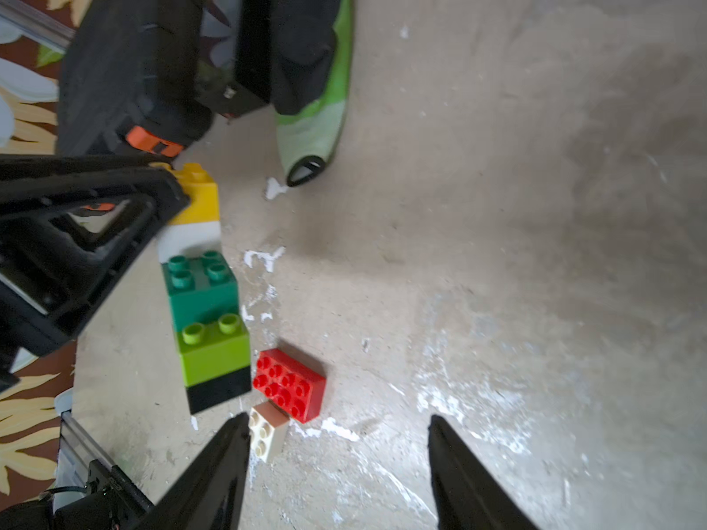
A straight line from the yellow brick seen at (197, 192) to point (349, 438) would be 19.7 cm long.
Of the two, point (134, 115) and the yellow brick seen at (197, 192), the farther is point (134, 115).
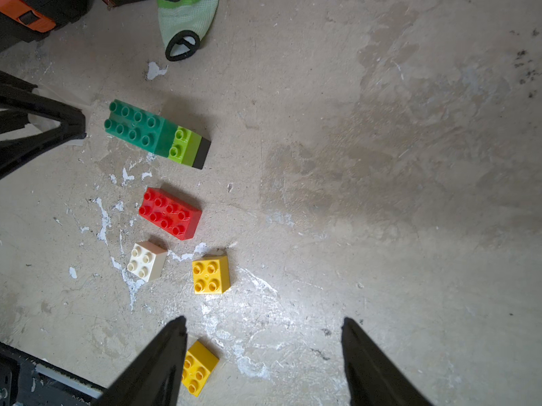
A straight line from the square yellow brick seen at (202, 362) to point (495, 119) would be 32.8 cm long.
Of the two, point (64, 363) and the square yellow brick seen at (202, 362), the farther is point (64, 363).
